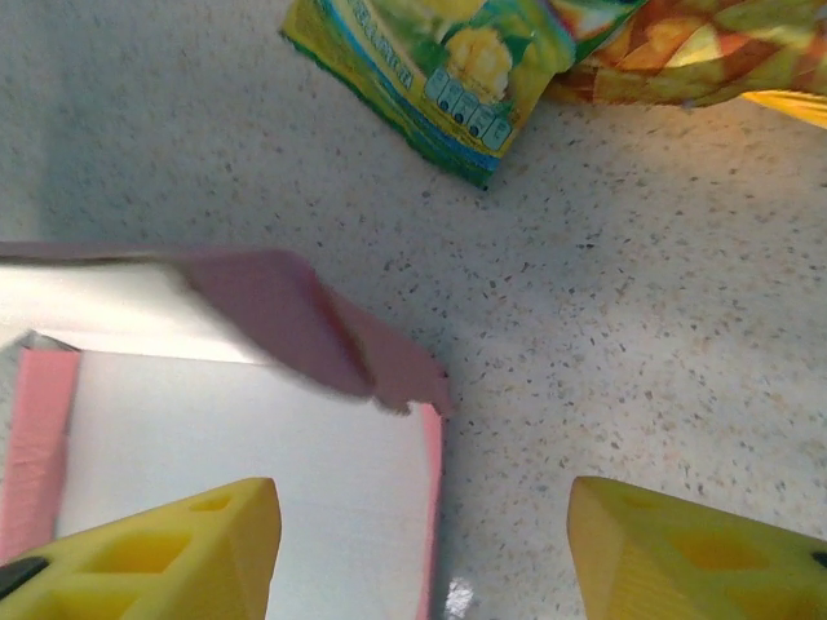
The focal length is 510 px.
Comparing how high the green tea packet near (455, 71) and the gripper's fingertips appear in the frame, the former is higher.
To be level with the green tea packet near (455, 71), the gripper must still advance 15.0 cm.
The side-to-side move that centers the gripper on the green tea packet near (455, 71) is 1.4 cm to the right.
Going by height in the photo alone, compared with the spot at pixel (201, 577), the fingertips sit higher.
